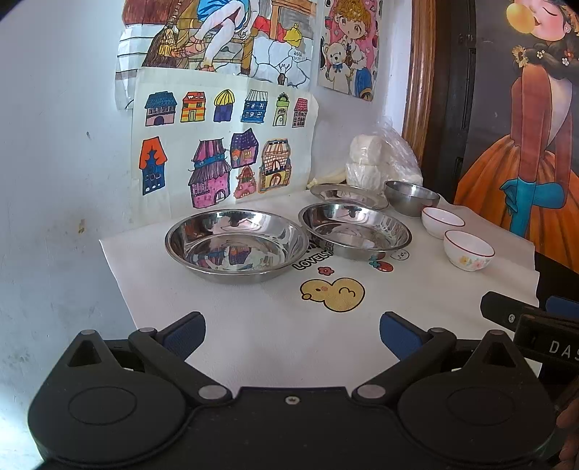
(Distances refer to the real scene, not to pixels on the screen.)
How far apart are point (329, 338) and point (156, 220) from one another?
305 millimetres

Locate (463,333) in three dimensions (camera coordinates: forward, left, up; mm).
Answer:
(226, -174, -86)

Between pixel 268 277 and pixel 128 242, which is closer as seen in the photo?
pixel 268 277

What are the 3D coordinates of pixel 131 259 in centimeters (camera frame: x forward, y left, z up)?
(28.4, 19.3, -1.2)

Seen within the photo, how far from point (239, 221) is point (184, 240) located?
78 mm

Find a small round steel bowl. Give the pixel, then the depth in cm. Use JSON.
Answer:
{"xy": [411, 197], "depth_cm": 48.2}

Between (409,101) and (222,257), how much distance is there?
706 mm

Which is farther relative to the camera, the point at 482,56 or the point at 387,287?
the point at 482,56

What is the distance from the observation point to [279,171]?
1.694ft

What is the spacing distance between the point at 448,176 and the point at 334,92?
572 mm

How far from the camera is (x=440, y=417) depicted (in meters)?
0.043

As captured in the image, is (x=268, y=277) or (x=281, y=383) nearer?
(x=281, y=383)

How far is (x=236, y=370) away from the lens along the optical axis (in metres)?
0.180

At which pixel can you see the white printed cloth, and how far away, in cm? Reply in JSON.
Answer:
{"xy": [253, 336], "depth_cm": 21.2}

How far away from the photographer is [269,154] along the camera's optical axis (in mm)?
483

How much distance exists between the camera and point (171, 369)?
64 millimetres

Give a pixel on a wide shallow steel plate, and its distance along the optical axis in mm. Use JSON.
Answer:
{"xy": [236, 244], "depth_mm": 331}

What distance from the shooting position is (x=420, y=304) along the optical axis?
0.268 m

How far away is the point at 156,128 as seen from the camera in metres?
0.311

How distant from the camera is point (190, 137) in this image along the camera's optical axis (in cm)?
35.7
